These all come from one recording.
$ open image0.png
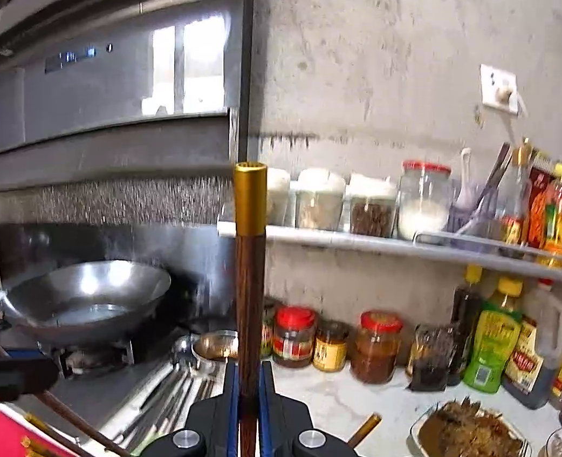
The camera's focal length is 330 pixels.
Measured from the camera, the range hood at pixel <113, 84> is 64 centimeters away.
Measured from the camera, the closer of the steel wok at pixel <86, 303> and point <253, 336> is point <253, 336>.
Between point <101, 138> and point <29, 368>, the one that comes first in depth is point <29, 368>.
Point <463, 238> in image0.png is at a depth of 49 centimeters.
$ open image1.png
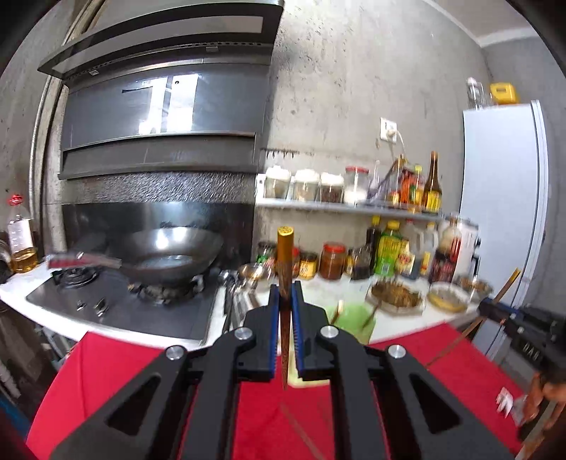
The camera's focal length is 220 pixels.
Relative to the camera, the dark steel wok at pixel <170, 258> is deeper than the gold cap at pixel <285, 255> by 56 centimeters.
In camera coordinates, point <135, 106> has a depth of 54 centimeters.
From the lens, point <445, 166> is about 84 centimeters away.
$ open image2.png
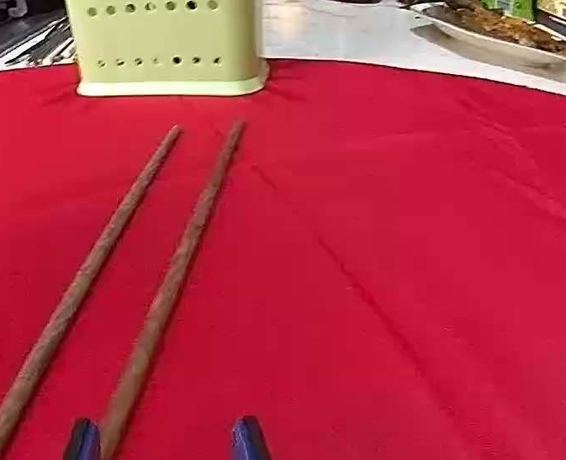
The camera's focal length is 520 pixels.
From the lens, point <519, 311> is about 19 centimeters away.
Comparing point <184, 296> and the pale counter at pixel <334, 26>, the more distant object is the pale counter at pixel <334, 26>.
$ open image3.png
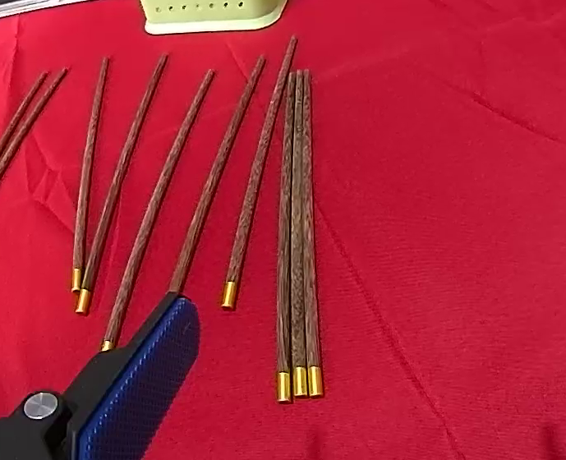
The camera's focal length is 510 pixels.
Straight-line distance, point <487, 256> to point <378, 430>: 12 centimeters.
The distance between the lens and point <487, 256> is 27 centimeters.
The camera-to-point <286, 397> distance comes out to 25 centimeters.
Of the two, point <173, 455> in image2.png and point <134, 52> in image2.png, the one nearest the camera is point <173, 455> in image2.png.
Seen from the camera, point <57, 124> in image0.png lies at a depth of 68 centimeters.
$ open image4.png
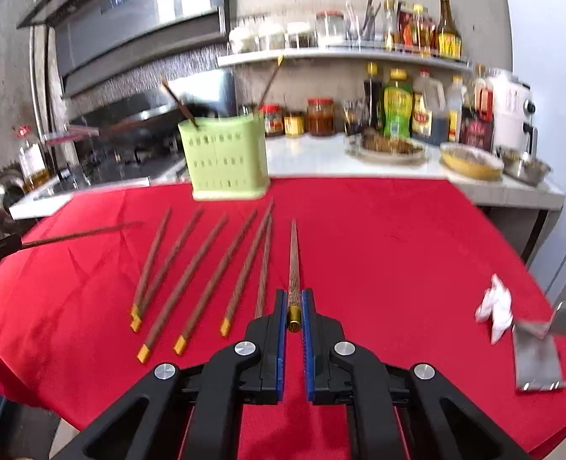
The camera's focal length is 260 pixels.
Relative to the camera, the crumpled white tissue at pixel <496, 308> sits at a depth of 17 centimeters.
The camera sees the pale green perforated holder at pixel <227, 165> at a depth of 42 centimeters.
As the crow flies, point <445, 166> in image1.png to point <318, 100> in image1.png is 73 centimeters.
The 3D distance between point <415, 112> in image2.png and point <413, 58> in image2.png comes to 16 centimeters.
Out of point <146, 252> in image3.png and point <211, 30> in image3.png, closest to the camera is point <146, 252> in image3.png.
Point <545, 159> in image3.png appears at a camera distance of 30 centimeters.
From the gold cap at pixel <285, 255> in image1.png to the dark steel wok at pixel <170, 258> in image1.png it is 68 centimeters.
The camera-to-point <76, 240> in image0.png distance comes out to 78 centimeters.
